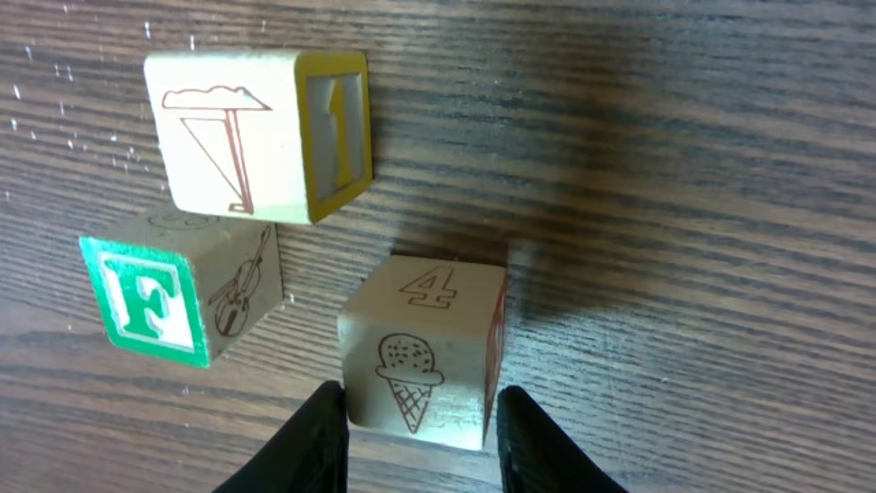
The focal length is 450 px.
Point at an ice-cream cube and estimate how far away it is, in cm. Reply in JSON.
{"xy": [416, 336], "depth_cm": 8.3}
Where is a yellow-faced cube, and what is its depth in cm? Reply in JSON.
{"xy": [253, 130], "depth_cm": 7.6}
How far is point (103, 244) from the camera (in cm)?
9.6
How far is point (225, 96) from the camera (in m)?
0.075
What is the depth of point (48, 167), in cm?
13.5
